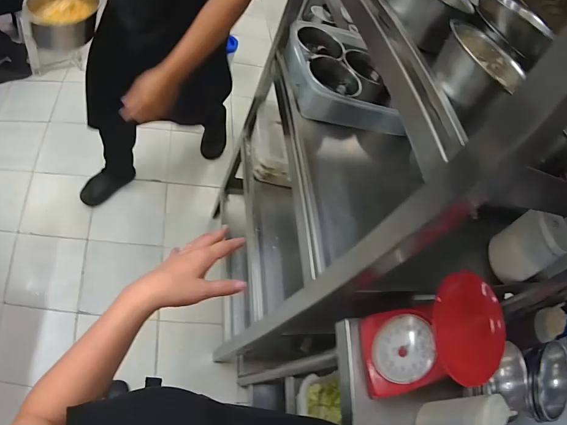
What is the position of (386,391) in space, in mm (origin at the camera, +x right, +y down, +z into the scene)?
(177, 274, 534)

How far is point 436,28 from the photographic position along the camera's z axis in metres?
0.431

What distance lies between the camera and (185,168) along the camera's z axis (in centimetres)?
156.9

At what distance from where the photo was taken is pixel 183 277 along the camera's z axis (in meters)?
0.386

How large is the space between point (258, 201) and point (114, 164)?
669 millimetres

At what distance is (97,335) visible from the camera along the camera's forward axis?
328mm

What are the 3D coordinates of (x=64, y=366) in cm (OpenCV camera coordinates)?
(-21.1, 15.8, 30.8)

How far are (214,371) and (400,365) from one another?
897 millimetres

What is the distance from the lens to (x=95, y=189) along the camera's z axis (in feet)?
4.371

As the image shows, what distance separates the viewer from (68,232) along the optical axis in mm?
1276

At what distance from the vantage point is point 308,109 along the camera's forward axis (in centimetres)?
75.3

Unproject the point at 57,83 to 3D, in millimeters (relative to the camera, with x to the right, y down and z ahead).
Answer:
(-1102, -680, 1578)

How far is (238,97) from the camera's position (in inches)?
71.62

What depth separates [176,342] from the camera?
4.119ft
